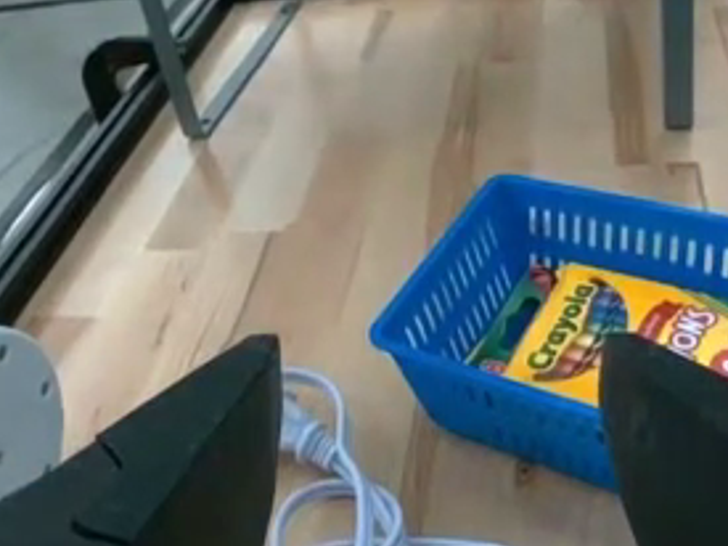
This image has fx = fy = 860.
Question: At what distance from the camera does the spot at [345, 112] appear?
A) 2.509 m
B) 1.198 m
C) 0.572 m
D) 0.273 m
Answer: C)

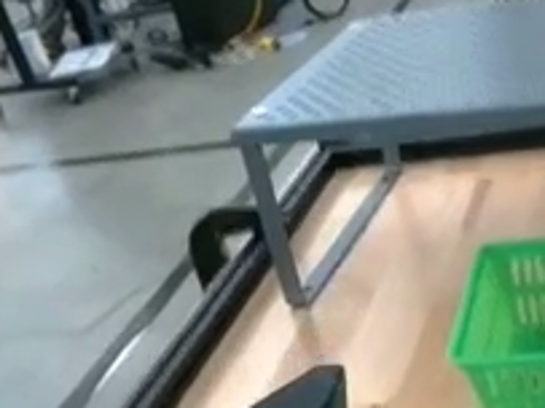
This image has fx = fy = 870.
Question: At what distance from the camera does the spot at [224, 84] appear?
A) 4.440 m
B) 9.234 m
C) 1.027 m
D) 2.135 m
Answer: A)

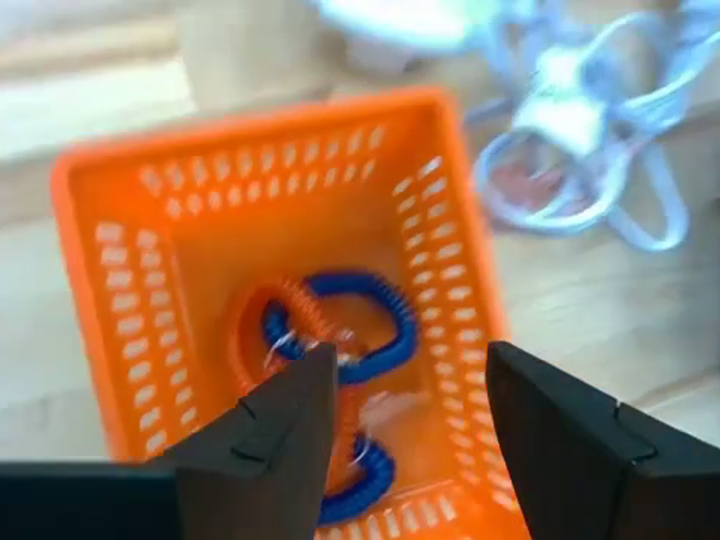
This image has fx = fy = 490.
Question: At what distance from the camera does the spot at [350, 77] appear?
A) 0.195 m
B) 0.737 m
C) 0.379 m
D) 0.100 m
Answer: A)

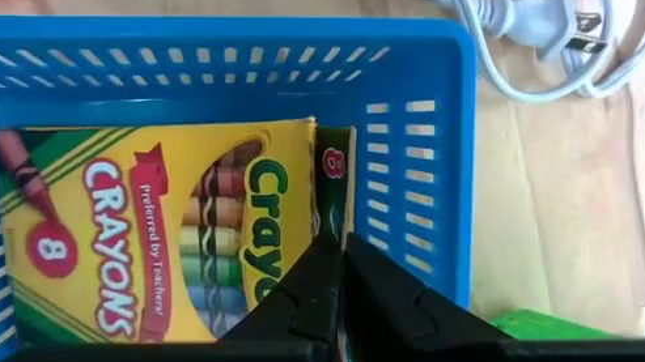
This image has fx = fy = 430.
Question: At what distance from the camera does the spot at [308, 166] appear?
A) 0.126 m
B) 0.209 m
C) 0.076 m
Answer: A)

